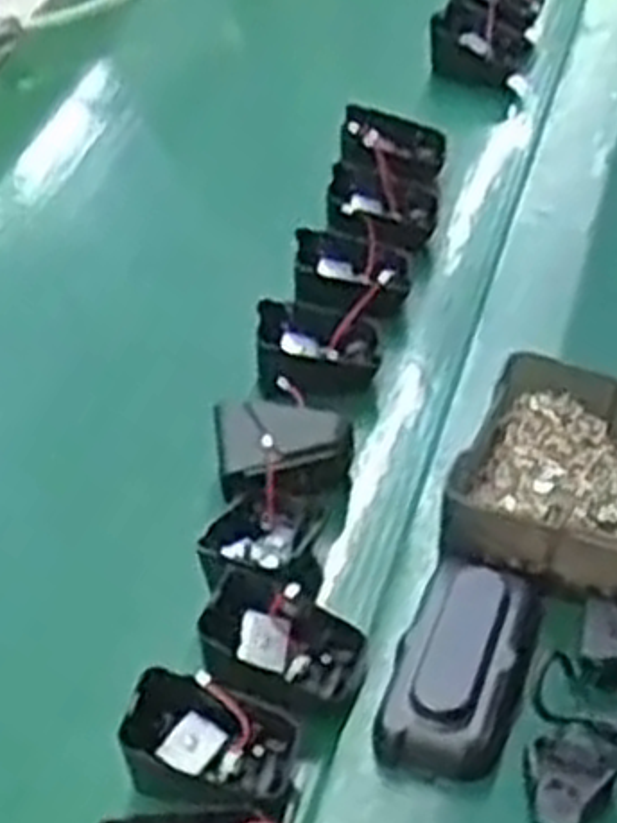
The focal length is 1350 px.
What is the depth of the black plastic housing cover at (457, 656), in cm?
57.7
